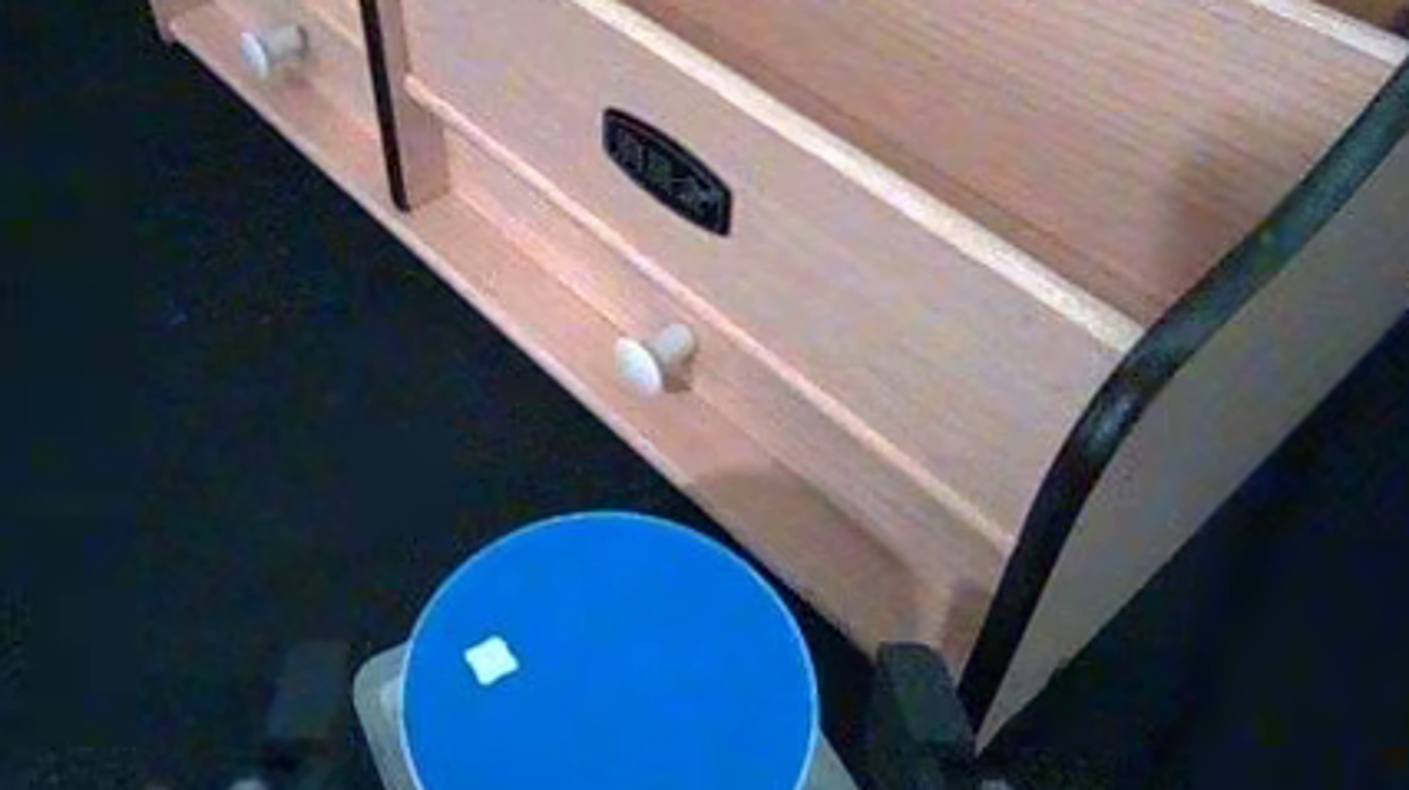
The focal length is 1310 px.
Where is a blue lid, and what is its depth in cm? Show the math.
Position in the image: (606, 669)
Endpoints: (405, 709), (815, 709)
Apparent span = 815 - 405 = 410 px
Real span ≈ 5.2 cm
Depth = focal length × real span / apparent span = 1310 × 5.2 / 410 = 16.6 cm
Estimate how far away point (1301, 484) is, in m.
0.245
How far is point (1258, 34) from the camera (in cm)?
18.3
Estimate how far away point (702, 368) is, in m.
0.253
